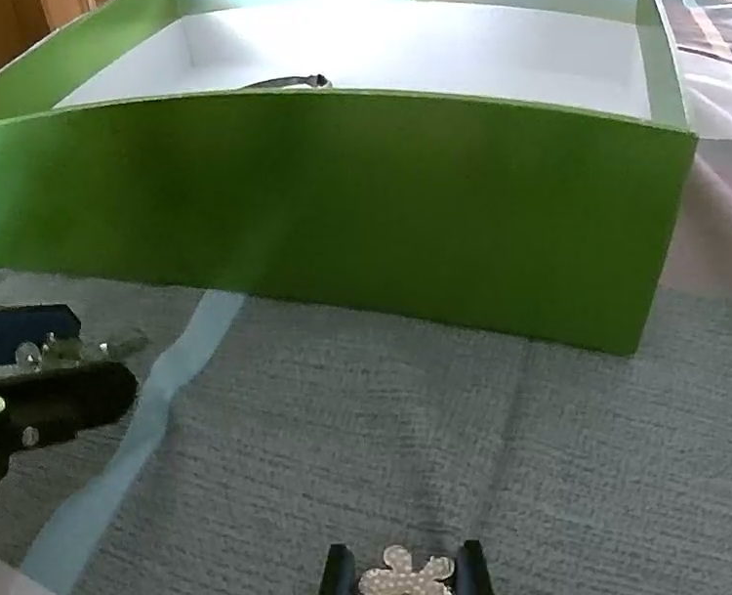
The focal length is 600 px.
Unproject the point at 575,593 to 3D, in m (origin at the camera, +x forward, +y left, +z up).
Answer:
(0.113, -0.045, -0.063)

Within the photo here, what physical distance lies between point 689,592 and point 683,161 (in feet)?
0.31

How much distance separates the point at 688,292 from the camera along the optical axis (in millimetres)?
175

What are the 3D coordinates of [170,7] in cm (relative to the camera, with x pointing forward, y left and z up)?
(33.3, 12.2, 18.6)

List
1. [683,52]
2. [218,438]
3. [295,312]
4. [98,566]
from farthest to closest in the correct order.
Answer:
[683,52] → [295,312] → [218,438] → [98,566]

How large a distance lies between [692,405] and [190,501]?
13.5 centimetres

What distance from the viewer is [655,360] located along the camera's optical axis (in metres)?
0.16

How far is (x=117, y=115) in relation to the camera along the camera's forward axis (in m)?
0.15

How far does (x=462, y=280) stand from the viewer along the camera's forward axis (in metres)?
0.16

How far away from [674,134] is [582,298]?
53 millimetres

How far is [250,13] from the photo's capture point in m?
0.33

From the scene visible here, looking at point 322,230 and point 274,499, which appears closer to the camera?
point 274,499

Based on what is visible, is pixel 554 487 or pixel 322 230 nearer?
pixel 554 487

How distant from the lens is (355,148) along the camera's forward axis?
14.1cm

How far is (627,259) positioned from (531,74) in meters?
0.20

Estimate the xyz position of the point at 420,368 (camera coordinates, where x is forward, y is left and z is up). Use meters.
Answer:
(0.164, -0.015, -0.019)

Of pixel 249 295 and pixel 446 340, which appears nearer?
pixel 446 340

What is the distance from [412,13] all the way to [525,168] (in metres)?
0.21

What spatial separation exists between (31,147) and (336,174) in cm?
10.7

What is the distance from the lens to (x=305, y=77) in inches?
12.23

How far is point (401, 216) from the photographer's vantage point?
15.2 cm

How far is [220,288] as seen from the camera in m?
0.20

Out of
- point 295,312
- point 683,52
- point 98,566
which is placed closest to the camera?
point 98,566
